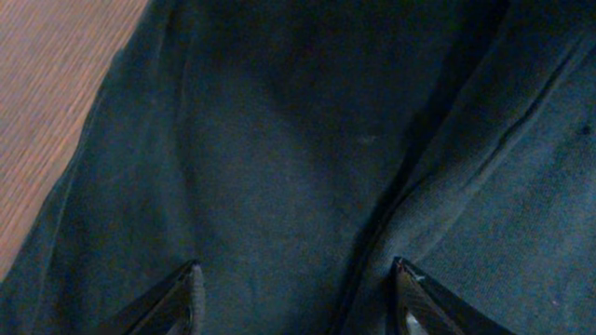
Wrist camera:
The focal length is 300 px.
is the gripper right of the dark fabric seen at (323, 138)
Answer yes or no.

no

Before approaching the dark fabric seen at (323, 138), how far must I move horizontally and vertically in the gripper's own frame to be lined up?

right 1.0 centimetres, up 3.2 centimetres

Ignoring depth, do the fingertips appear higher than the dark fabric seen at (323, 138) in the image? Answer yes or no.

no

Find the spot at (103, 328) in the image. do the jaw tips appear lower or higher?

higher

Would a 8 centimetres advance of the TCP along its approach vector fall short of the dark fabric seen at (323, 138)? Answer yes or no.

no

